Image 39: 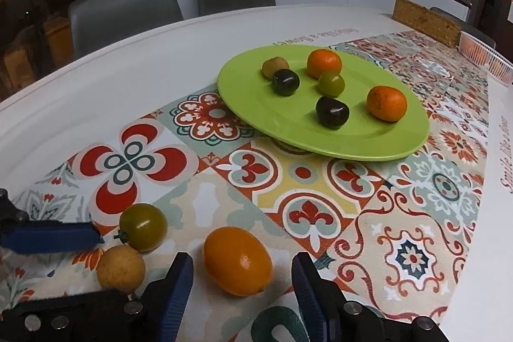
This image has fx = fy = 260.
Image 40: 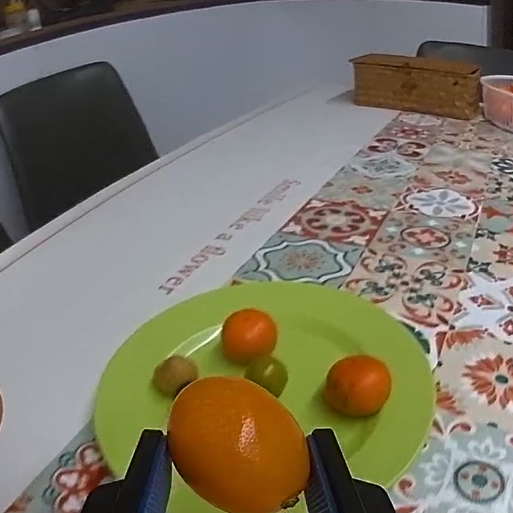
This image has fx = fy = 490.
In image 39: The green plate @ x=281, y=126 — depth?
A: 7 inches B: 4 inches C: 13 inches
A

